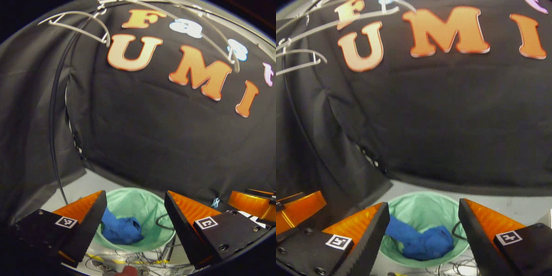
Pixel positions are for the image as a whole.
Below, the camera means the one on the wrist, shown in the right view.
**How much distance separates the camera from the hamper at (425, 205)? Answer in a sentence.**
I'd estimate 555 mm.

**What margin of depth does the grey floor at (519, 203) have over the surface at (474, 222)? Answer in a sentence.**
That's about 633 mm.

**Estimate how far from the lens the surface at (309, 75) is. Tell me briefly.**
692 mm.

**Less than 50 mm between the lens and the surface at (356, 222)? Yes or no?**
no

**How far is the surface at (423, 96) from me, looking through this camera? Tell me briefly.**
Roughly 691 mm.

**Compare the depth of the surface at (463, 195) and the surface at (531, 74). Which is farther? Answer in a sentence.**
The farther one is the surface at (463, 195).

